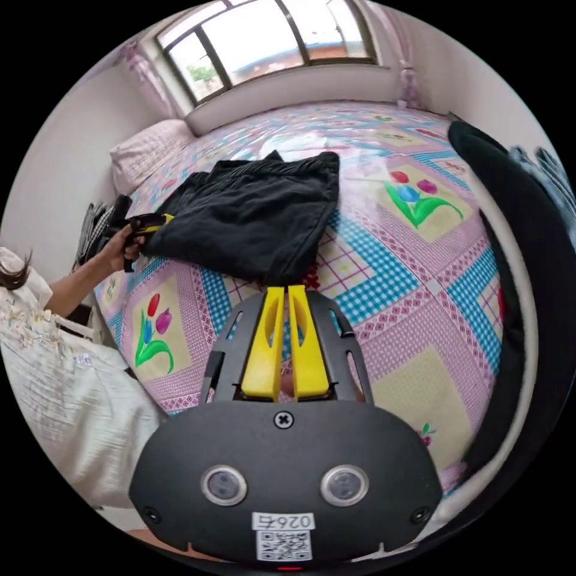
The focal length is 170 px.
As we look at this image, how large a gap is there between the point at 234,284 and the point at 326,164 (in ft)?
1.010

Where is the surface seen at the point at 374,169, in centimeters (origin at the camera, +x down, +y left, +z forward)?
(-30.1, -21.1, 32.1)

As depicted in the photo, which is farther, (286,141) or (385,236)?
(286,141)

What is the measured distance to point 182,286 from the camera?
314mm

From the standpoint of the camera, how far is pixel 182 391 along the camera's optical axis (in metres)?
0.223

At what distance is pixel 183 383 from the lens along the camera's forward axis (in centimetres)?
22.8

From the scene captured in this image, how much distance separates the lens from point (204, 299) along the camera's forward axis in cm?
28.4

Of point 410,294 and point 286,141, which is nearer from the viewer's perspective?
point 410,294

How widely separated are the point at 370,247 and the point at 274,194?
0.203 meters

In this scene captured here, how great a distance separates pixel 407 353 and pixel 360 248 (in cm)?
16.6

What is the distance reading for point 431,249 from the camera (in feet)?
0.685

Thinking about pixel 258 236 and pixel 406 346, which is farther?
pixel 258 236

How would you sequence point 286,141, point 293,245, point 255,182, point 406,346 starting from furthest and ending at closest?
point 286,141, point 255,182, point 293,245, point 406,346

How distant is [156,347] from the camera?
27.5 cm

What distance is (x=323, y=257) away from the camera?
0.835 ft

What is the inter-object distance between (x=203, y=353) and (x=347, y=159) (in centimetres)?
56.6

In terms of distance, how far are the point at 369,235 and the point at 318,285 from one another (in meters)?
0.124

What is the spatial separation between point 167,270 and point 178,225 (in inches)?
4.95

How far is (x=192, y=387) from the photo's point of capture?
0.728ft

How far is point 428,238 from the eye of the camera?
21.7cm

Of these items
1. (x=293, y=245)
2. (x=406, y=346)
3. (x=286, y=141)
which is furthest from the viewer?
(x=286, y=141)

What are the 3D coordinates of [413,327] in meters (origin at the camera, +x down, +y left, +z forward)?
(0.046, -0.160, 0.179)

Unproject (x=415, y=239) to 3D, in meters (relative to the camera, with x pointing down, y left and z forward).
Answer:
(-0.087, -0.208, 0.225)
